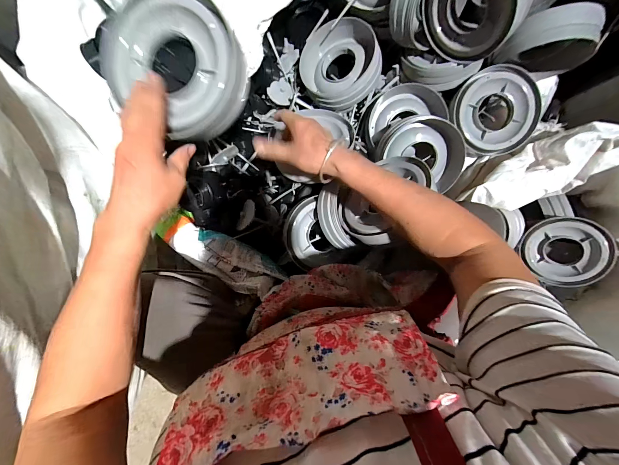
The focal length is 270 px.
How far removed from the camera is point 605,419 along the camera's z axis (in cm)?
13.5

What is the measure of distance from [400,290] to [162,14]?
1.468ft

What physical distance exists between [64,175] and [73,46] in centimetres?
26.5

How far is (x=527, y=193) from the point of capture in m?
0.513

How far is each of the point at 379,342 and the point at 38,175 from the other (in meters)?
0.502

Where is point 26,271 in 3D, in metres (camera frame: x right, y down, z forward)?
(-0.336, 0.046, 0.322)

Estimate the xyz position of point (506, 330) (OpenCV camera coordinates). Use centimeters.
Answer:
(15.2, 7.5, 20.9)

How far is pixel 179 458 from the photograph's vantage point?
19.1 centimetres

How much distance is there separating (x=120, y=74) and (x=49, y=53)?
13.46 inches

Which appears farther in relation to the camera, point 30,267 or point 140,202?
point 30,267

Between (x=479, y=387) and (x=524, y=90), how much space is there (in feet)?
2.032

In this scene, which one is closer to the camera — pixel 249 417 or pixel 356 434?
pixel 356 434

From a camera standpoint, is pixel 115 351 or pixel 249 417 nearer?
pixel 249 417

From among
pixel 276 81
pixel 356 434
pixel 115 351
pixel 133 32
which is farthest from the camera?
pixel 276 81

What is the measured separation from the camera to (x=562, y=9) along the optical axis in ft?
1.468

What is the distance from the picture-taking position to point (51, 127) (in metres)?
0.448

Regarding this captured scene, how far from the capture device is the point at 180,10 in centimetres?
30.2

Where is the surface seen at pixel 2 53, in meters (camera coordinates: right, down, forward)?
(-0.641, -0.373, 0.564)

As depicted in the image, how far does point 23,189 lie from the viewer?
1.172ft

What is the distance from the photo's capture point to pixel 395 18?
49.0 cm

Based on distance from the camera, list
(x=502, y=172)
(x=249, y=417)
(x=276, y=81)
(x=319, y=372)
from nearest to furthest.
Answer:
(x=249, y=417) → (x=319, y=372) → (x=502, y=172) → (x=276, y=81)

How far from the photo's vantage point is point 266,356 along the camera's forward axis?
0.866ft

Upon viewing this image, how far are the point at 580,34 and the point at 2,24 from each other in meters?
1.076
